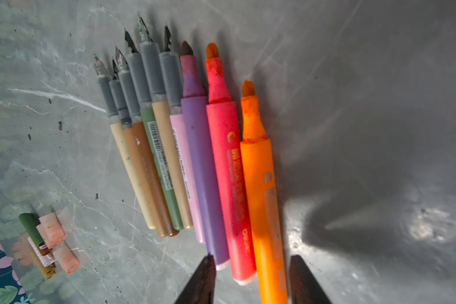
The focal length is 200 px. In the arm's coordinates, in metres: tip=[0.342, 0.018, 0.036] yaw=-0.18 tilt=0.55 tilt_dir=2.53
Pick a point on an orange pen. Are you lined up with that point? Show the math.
Orange pen: pixel (263, 203)
Where the gripper would land: (257, 251)
Gap right in the image ~ 0.002 m
Gap up in the image ~ 0.027 m
Image right, in the arm's axes = (cos(yaw), sin(yaw)) = (cos(-0.18), sin(-0.18)) = (0.984, -0.179)
Image up, in the arm's axes = (-sin(yaw), cos(yaw)) = (0.179, 0.984)
Move = gap right * image right + gap up * image up = 0.002 * (0.984, -0.179) + 0.027 * (0.179, 0.984) = (0.007, 0.026) m
Goal = tip + move = (0.342, 0.018) + (0.007, 0.026) = (0.349, 0.044) m
Length of the move = sqrt(0.007**2 + 0.026**2) = 0.027 m
Lined up (within 0.02 m)? 0.027 >= 0.02, so no
